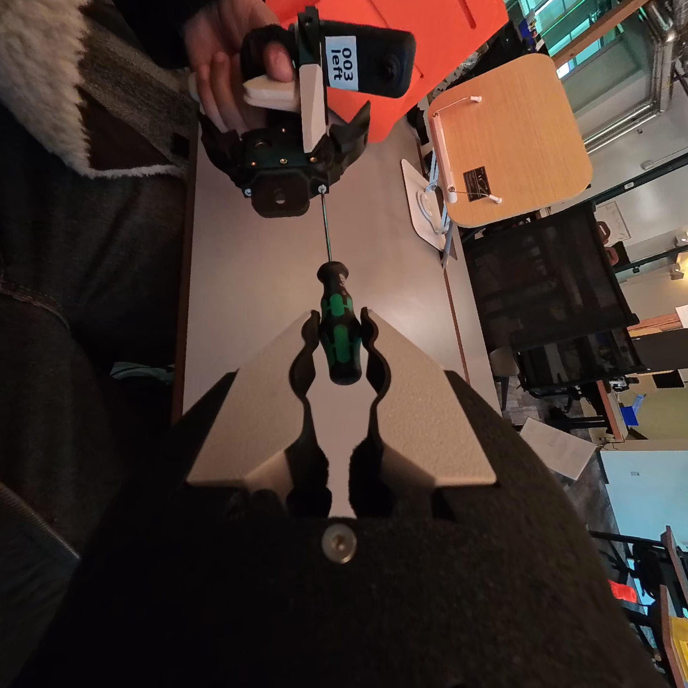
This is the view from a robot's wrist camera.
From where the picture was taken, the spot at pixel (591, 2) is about 4.573 m away.
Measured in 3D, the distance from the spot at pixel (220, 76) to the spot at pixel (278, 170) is 0.113 m.
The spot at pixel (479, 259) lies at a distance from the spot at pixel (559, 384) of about 1.414 m.
